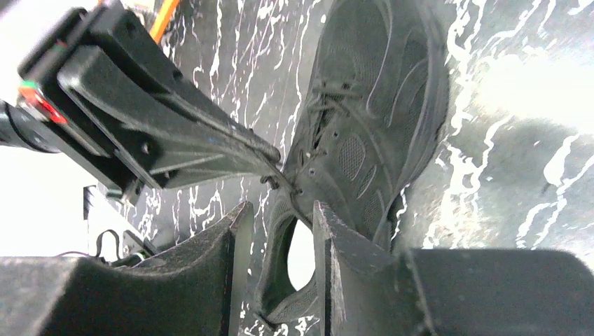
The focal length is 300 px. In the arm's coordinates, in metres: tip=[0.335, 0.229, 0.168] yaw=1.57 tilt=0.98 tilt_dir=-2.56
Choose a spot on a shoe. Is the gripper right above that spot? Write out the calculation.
Shoe: pixel (372, 119)
Spot straight below the gripper: (353, 187)
Error right in the picture ≈ 0.007 m
Error up in the picture ≈ 0.045 m
Picture right, in the arm's axes = (cos(yaw), sin(yaw)) = (cos(1.57), sin(1.57)) = (0.001, 1.000)
Picture up, in the arm's axes = (-sin(yaw), cos(yaw)) = (-1.000, 0.001)
Move = error right * picture right + error up * picture up = 0.007 * (0.001, 1.000) + 0.045 * (-1.000, 0.001) = (-0.045, 0.007) m
New position = tip + move = (0.335, 0.229) + (-0.045, 0.007) = (0.290, 0.236) m
Distance to move = sqrt((-0.045)^2 + 0.007^2) = 0.046 m
Lined up (within 0.02 m)? 0.046 >= 0.02, so no
